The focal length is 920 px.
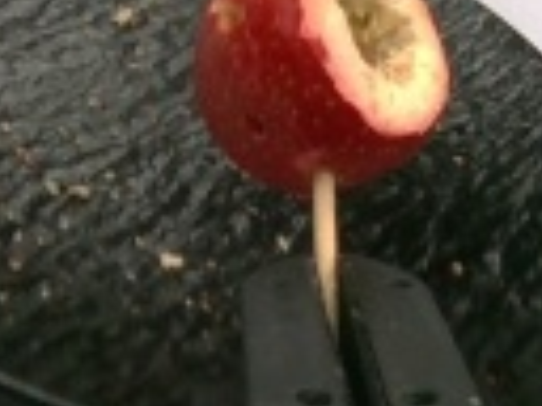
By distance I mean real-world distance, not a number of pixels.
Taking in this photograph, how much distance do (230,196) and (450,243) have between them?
0.052m

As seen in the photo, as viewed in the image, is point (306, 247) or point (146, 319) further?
point (306, 247)

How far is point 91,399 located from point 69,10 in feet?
0.427

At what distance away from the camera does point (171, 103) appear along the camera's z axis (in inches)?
8.87

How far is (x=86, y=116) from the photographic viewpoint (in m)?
0.211

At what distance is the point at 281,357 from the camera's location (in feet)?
0.272

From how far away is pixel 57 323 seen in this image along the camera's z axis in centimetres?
15.5

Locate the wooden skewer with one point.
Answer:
(323,230)

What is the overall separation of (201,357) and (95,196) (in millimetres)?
48

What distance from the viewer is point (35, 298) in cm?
15.9

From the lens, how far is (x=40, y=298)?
159mm

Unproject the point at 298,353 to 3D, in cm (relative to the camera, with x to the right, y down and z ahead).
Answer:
(0.2, 1.4, 8.3)

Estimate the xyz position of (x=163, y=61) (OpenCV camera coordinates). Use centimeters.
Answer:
(-2.8, -3.6, 23.7)

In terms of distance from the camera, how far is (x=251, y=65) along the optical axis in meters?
0.089

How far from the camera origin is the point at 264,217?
0.669ft

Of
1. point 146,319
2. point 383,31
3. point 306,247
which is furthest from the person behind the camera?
point 306,247

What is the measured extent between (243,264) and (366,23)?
10.3cm
